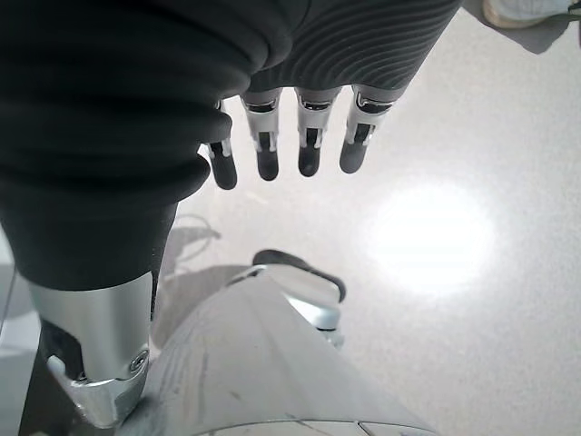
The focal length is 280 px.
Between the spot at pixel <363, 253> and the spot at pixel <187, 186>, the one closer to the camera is the spot at pixel <187, 186>.
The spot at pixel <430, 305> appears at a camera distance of 51.9cm.
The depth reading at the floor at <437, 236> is 52.0cm.
